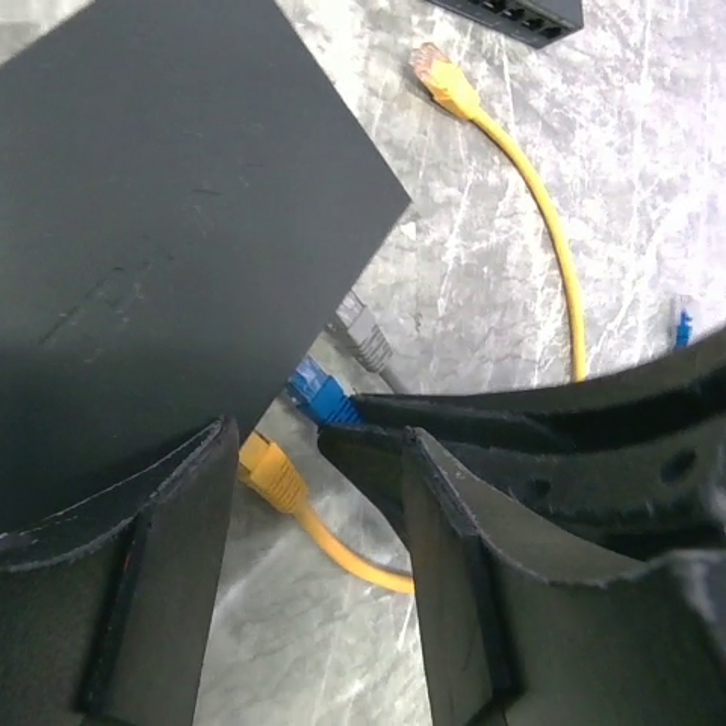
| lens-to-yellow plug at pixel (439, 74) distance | 24.2 centimetres. |
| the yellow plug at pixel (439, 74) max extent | 3.9 centimetres. |
